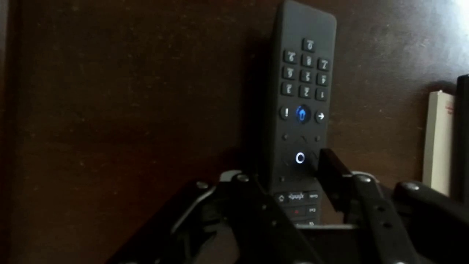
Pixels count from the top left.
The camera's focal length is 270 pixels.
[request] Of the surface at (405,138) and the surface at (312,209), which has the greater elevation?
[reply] surface at (312,209)
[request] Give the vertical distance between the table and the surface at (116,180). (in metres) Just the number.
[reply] 0.000
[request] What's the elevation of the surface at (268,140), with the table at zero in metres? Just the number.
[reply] 0.022
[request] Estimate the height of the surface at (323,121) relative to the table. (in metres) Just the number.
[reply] 0.025
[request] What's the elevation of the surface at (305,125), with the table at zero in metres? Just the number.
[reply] 0.025
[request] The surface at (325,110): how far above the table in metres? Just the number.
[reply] 0.025
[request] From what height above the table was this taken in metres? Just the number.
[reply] 0.165
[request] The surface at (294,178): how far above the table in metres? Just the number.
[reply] 0.024
